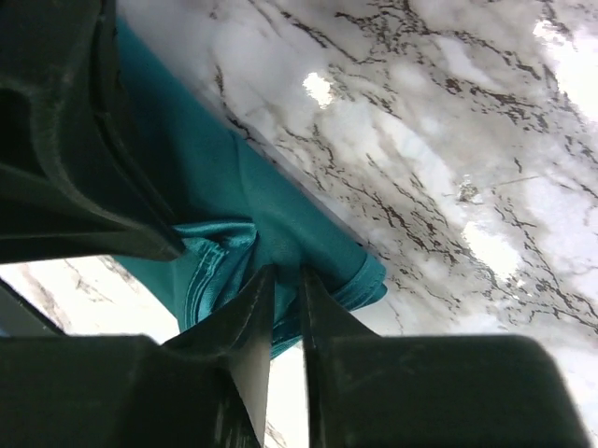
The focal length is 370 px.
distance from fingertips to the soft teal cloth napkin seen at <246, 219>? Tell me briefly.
The soft teal cloth napkin seen at <246, 219> sits 27 millimeters from the gripper's fingertips.
